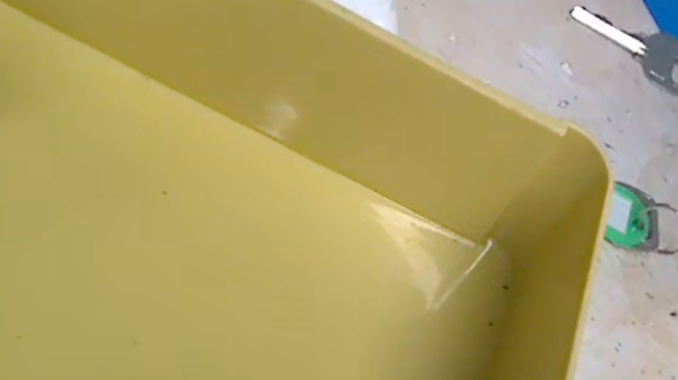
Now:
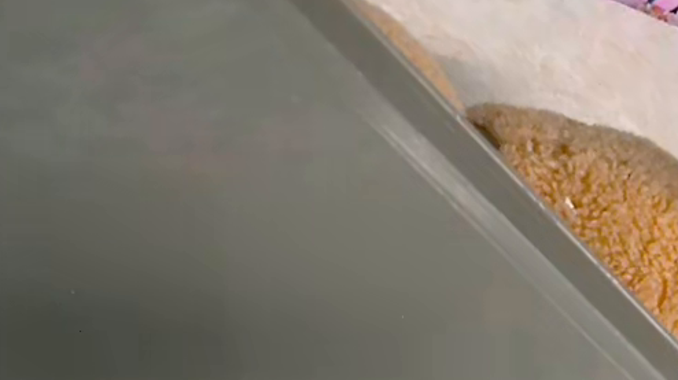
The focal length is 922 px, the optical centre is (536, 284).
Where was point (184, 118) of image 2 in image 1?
out of view
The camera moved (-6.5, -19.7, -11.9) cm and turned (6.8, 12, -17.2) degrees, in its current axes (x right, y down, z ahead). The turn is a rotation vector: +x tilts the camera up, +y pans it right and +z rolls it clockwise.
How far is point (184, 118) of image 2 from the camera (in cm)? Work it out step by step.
Same point in image 1: out of view, so can't triangulate
Depth by eye ≈ 14.0 cm
